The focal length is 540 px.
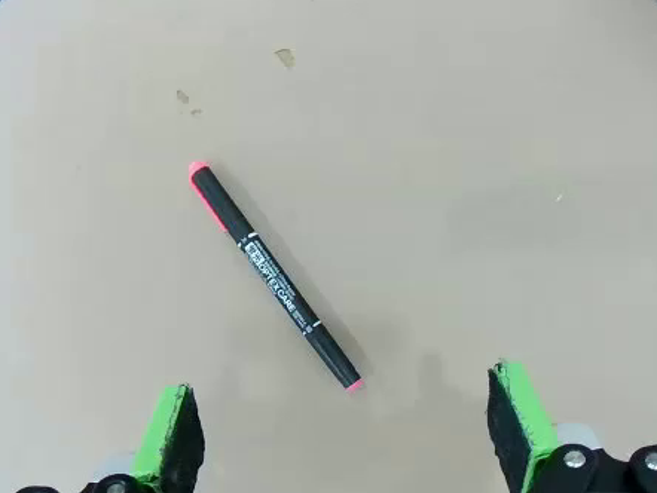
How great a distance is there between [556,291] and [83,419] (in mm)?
252

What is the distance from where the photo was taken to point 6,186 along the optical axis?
0.285 metres

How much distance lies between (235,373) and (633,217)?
20.8cm

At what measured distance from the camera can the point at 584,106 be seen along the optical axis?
9.46 inches

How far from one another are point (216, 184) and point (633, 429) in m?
0.238

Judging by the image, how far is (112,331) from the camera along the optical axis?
265mm

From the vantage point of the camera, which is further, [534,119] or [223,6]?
[223,6]

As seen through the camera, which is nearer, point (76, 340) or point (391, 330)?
point (391, 330)

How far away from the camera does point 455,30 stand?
25.3 cm

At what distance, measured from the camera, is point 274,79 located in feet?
0.869

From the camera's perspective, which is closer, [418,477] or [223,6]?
[418,477]

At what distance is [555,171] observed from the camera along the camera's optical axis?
0.240 metres

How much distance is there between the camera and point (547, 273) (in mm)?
236

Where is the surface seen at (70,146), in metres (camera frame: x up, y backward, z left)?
(0.057, -0.280, 0.147)

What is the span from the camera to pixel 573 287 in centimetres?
23.4

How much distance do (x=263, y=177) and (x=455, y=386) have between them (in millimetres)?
135

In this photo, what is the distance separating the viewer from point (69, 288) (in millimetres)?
271

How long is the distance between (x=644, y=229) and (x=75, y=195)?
0.978 ft

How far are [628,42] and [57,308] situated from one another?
0.341 m

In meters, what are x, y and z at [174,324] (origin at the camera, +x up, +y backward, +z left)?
(-0.039, -0.260, 0.077)

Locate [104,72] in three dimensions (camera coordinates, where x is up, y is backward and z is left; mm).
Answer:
(101, -281, 129)
